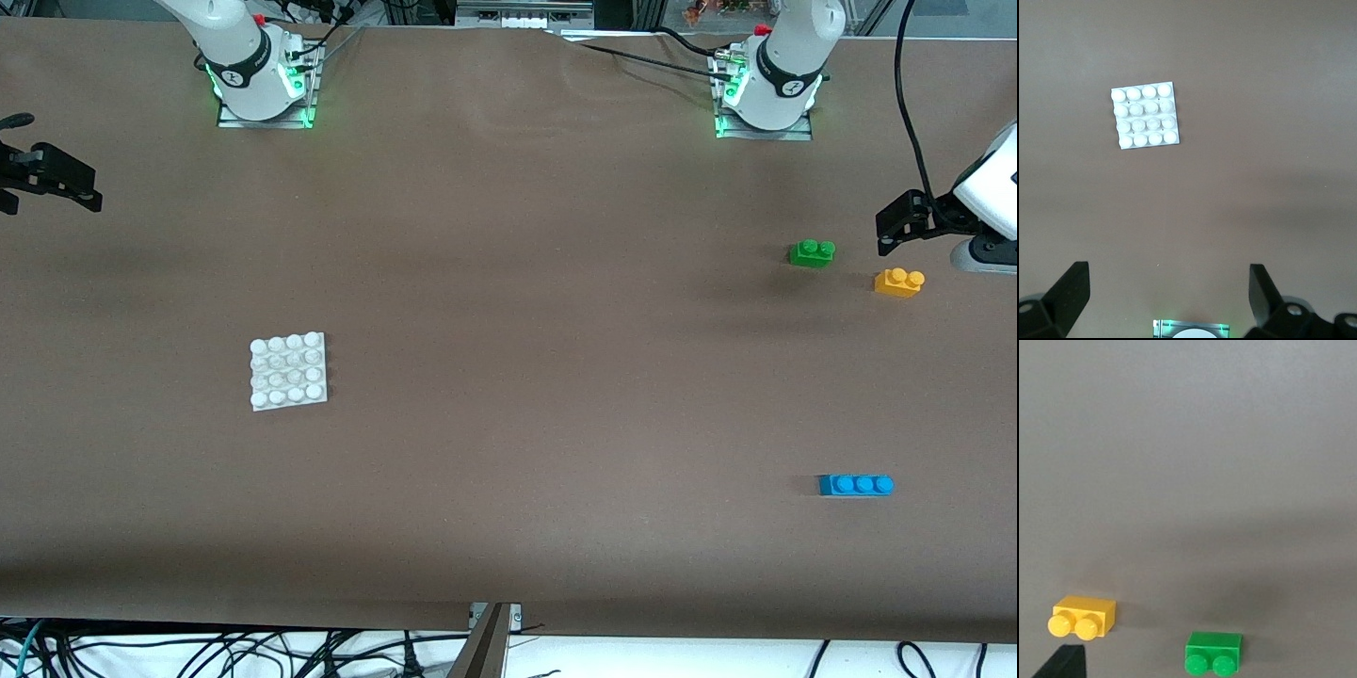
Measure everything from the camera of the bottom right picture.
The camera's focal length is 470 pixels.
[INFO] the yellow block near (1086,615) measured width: 2.8 inches
